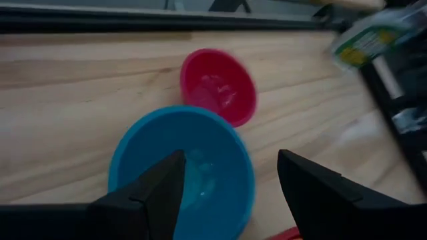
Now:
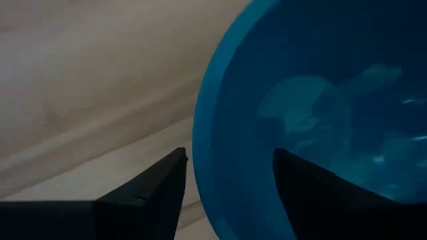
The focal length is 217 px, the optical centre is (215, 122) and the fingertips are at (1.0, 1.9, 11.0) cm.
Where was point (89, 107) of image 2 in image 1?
[38, 159]
